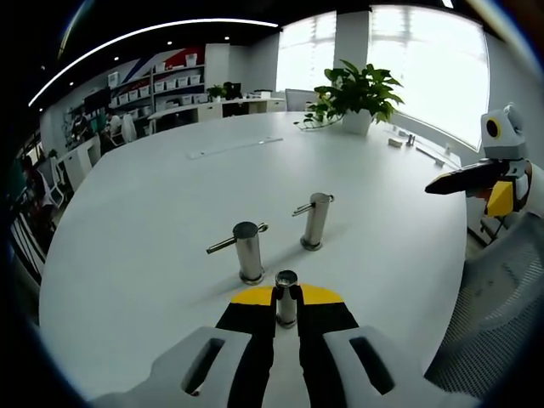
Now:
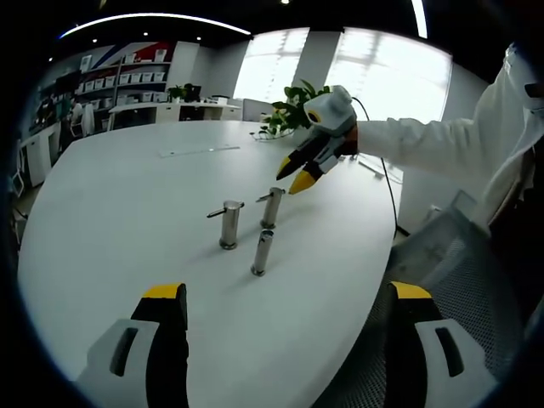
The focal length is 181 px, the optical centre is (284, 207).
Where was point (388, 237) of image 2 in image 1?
[460, 247]
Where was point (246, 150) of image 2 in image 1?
[290, 141]
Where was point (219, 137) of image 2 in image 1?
[260, 130]
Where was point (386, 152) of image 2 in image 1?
moved
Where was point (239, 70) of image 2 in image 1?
[276, 62]
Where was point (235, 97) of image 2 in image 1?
[277, 89]
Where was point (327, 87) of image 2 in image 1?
[371, 66]
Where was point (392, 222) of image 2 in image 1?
[462, 222]
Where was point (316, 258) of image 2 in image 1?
[375, 292]
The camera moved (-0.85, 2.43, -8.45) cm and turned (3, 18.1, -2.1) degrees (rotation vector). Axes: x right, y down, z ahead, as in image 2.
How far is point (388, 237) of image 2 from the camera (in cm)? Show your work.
Same point in image 1: (460, 247)
Lens distortion: too large to triangulate
Depth by eye ≈ 36.4 cm
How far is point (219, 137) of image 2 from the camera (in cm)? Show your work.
Same point in image 1: (260, 130)
Lens distortion: too large to triangulate
Depth by eye ≈ 68.8 cm
